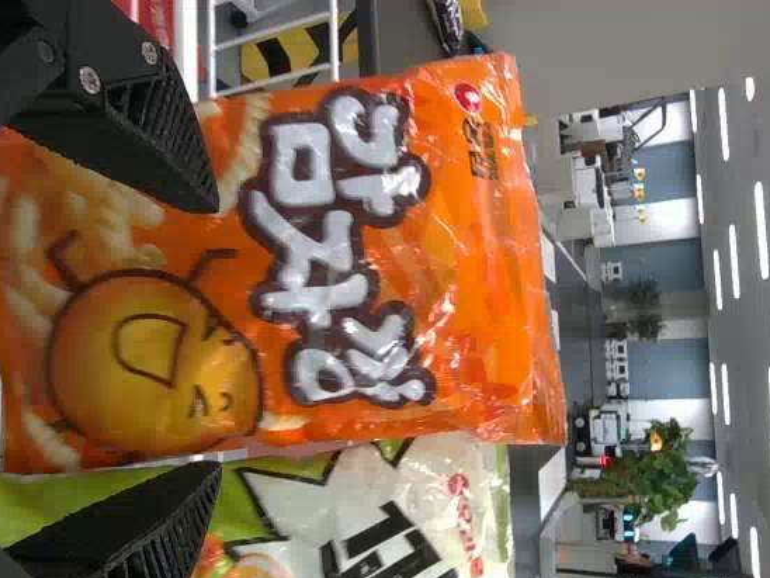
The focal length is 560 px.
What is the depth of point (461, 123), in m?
0.217
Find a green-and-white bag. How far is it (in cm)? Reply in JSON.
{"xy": [427, 561], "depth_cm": 21.9}
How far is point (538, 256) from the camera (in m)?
0.234
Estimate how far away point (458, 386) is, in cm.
21.3
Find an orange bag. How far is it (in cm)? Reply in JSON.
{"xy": [384, 255], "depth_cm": 20.2}
